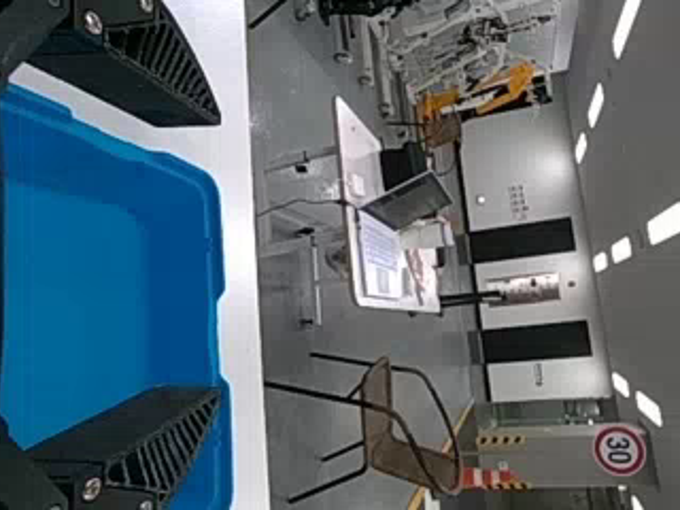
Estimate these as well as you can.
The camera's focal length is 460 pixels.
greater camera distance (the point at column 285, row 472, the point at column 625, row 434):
point at column 625, row 434
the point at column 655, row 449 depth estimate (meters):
6.10
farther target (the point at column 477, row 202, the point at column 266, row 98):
point at column 477, row 202
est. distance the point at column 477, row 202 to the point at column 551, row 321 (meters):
2.61
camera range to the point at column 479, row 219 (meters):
8.17
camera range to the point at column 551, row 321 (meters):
8.16
